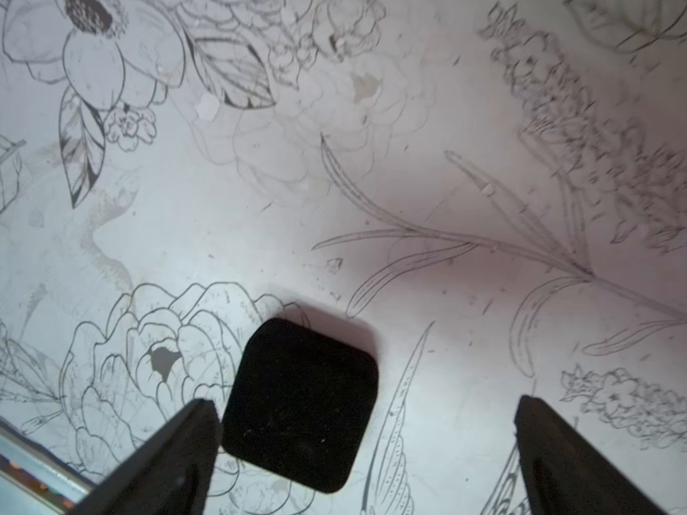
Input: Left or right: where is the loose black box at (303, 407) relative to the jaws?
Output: Left.
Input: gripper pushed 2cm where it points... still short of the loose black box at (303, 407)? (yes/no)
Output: Yes.
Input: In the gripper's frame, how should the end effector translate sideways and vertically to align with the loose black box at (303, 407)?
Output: Left by 2.7cm and down by 3.9cm.
